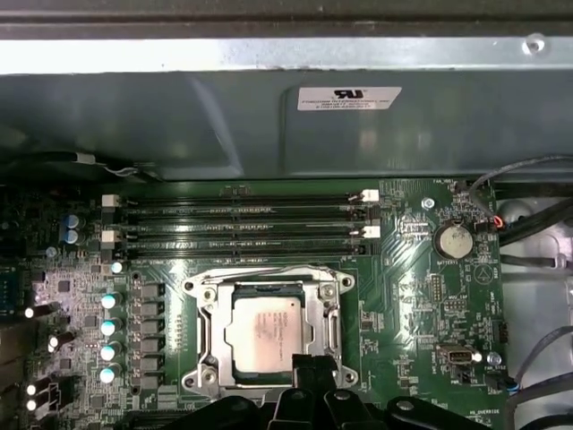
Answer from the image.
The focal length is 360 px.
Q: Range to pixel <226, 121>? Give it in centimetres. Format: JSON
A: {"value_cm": 12.8}
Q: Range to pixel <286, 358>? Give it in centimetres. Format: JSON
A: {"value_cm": 20.1}
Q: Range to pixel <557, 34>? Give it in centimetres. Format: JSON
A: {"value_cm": 7.2}
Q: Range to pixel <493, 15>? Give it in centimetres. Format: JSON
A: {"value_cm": 7.1}
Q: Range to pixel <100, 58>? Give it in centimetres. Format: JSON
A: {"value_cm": 6.9}
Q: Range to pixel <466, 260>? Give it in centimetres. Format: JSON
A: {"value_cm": 21.7}
